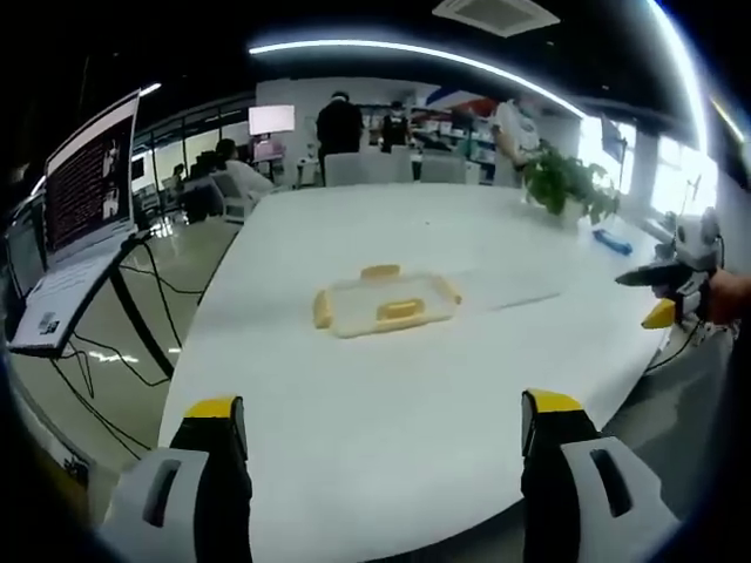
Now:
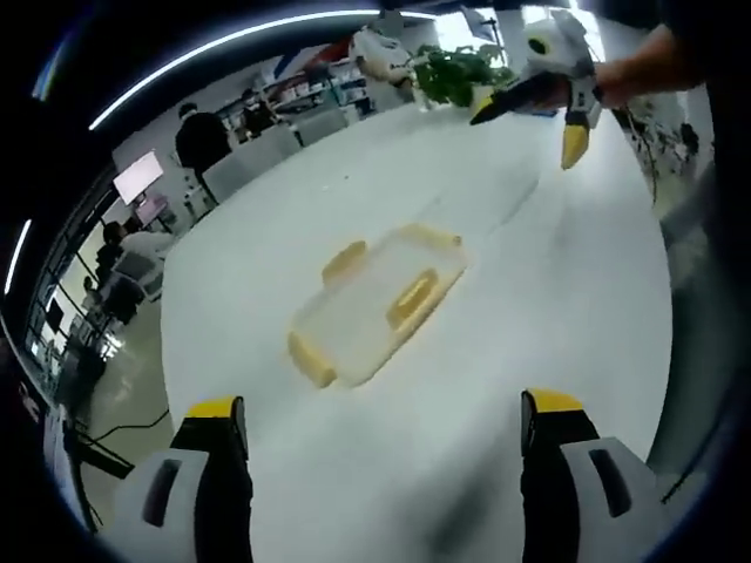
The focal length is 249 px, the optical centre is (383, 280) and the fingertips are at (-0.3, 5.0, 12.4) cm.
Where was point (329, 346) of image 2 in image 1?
[338, 310]
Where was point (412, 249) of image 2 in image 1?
[426, 287]
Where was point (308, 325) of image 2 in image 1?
[335, 292]
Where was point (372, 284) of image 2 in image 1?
[387, 294]
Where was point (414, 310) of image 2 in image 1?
[397, 318]
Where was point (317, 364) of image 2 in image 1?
[324, 312]
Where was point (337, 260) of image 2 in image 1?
[375, 269]
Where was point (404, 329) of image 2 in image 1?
[384, 323]
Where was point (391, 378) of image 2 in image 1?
[362, 346]
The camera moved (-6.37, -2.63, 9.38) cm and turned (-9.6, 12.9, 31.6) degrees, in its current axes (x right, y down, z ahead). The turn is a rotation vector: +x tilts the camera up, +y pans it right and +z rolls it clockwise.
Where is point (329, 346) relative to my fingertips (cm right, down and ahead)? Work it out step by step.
Same point in image 1: (338, 310)
Lens distortion: small
Corrected for the turn = (338, 310) rotated by (9.6, -12.9, -31.6) degrees = (293, 306)
Disparity in y = 306 - 346 = -40 px
Pixels from centre = 306 - 280 = 26 px
Depth = (focal length * move down - pixels from centre * move ahead) / disparity = (249 * (-2.63) - 26 * 9.38) / (-40) = (-654.87 - 243.88) / (-40) = -898.75 / (-40) = 22.5 cm
Right of the camera ≈ -5.0 cm
Down from the camera ≈ 6.2 cm
From the fingertips = (right, down, depth) - fingertips = (-5.0, 6.2, 22.5) - (-0.3, 5.0, 12.4) = (-4.7, 1.2, 10.1) cm
Would the fingertips close on that exact spot? no
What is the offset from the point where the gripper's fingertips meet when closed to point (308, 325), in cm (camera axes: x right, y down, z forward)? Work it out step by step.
Same point in image 1: (335, 292)
Lens distortion: too large to triangulate
Estimated depth ≈ 24.5 cm
Right of the camera ≈ -7.7 cm
Down from the camera ≈ 4.6 cm
From the fingertips = (right, down, depth) - fingertips = (-7.7, 4.6, 24.5) - (-0.3, 5.0, 12.4) = (-7.4, -0.4, 12.1) cm
Would the fingertips close on that exact spot? no
